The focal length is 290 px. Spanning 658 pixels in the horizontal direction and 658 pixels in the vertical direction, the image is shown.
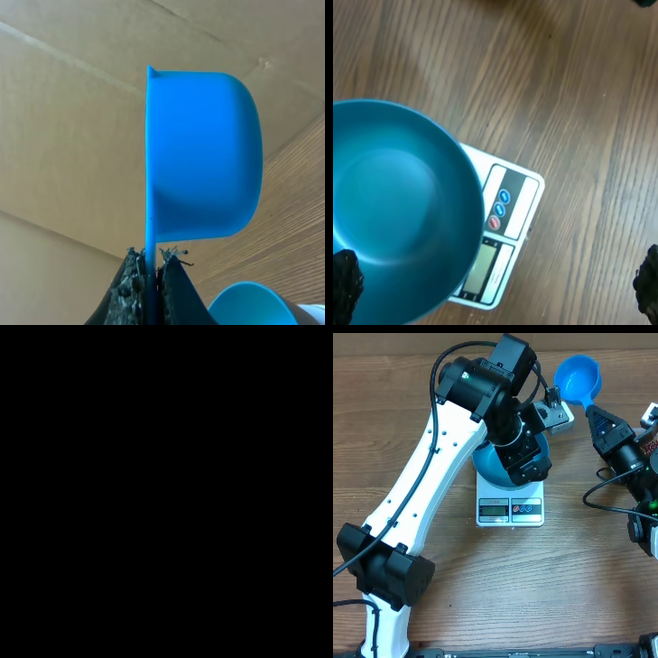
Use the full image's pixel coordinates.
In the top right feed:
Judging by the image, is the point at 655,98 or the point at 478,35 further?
the point at 655,98

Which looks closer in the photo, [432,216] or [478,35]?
[432,216]

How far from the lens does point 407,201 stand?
0.274 meters

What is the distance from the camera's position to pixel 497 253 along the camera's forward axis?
305mm

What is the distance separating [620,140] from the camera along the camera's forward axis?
13.17 inches

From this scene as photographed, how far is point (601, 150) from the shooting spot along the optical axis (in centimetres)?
33.2

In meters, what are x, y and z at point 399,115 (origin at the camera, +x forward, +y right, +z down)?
(0.223, -0.072, -0.035)

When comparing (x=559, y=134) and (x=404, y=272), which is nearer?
(x=404, y=272)

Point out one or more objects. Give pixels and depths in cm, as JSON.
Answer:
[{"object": "white scale", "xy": [508, 212], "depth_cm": 30.5}, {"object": "blue bowl", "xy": [360, 199], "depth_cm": 26.9}]

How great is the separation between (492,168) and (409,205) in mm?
87

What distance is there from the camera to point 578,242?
332 mm

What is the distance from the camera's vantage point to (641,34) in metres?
0.335

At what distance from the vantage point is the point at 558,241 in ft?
1.080

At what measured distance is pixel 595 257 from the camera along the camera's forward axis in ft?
1.096

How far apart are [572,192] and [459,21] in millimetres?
224

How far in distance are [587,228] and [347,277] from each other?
0.288 m

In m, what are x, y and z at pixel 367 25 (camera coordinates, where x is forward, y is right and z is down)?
(0.305, -0.133, -0.141)

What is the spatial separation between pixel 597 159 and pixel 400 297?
9.56 inches
